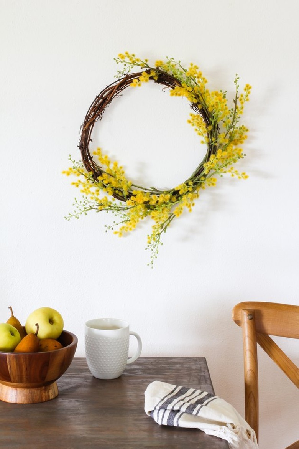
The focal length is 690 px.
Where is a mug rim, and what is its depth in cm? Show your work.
Location: (113, 320)
Endpoints: (85, 324), (129, 324)
Span in pixels = 129 - 85 = 44 px
Actual span ≈ 8.6 cm
Distance from the camera = focal length × actual span / span in pixels = 690 × 8.6 / 44 = 134.9 cm
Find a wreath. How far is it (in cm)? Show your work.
Location: (152, 199)
Endpoints: (68, 219), (237, 75)
Span in pixels = √((237 - 68)² + (219 - 75)²) = 222 px
Actual span ≈ 45.9 cm
Distance from the camera = focal length × actual span / span in pixels = 690 × 45.9 / 222 = 142.7 cm
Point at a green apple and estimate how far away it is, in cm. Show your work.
Location: (45, 322)
Endpoints: (26, 320), (63, 325)
Span in pixels = √((63 - 26)² + (325 - 320)²) = 37 px
Actual span ≈ 6.6 cm
Distance from the camera = focal length × actual span / span in pixels = 690 × 6.6 / 37 = 123.1 cm
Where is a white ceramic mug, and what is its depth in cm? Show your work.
Location: (109, 347)
Endpoints: (108, 317), (109, 378)
Span in pixels = √((109 - 108)² + (378 - 317)²) = 61 px
Actual span ≈ 11.4 cm
Distance from the camera = focal length × actual span / span in pixels = 690 × 11.4 / 61 = 129.0 cm
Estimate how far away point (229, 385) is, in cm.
150.1
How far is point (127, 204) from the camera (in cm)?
143.5
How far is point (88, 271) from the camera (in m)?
1.483
